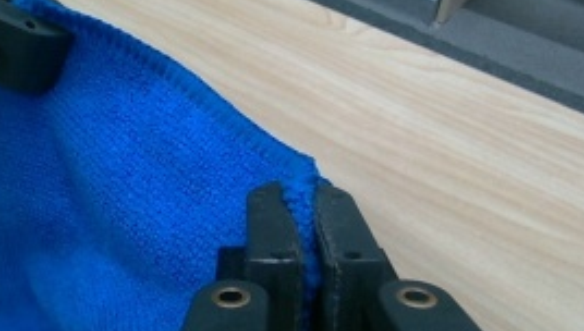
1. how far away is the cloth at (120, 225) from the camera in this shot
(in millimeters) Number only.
127
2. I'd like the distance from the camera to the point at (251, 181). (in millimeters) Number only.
101
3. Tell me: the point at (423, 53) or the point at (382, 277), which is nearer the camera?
point at (382, 277)
